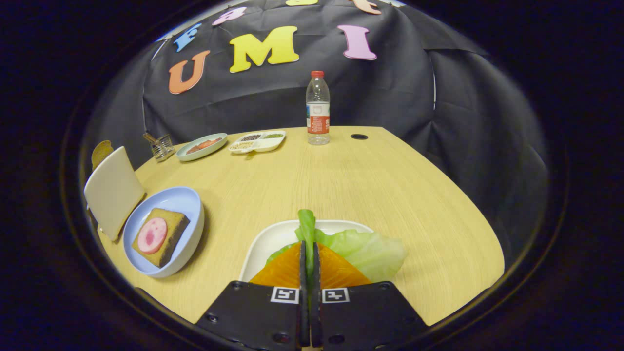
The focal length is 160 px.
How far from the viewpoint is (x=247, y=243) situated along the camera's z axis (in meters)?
0.170

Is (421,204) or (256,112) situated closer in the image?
(421,204)

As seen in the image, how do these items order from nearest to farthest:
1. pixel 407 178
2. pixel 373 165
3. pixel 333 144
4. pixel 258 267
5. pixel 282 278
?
pixel 282 278, pixel 258 267, pixel 407 178, pixel 373 165, pixel 333 144

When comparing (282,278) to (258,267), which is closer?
(282,278)

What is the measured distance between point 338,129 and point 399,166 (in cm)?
35.5

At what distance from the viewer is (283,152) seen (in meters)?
0.409

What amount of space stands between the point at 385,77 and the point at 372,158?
61.2 cm

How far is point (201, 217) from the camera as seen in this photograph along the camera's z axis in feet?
0.535

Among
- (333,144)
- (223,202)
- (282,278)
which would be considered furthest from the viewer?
(333,144)

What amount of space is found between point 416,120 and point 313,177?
76.2cm

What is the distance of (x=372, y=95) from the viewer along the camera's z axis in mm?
648

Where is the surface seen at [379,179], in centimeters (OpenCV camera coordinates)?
(11.5, 0.3, 27.5)

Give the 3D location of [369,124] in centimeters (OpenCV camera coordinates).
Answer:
(27.5, -32.3, 74.6)

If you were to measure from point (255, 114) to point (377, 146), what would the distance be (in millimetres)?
613

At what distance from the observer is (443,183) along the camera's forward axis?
24.3 cm

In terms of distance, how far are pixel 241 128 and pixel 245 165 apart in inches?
19.56

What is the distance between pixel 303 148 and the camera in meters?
0.430

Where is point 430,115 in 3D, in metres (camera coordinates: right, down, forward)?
(0.640, -0.406, 0.631)

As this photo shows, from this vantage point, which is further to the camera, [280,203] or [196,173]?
[196,173]

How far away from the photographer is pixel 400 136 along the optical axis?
0.756 m

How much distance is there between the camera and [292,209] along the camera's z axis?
0.732 ft

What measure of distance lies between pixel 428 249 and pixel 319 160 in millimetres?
297

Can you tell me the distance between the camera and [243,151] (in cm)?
41.1
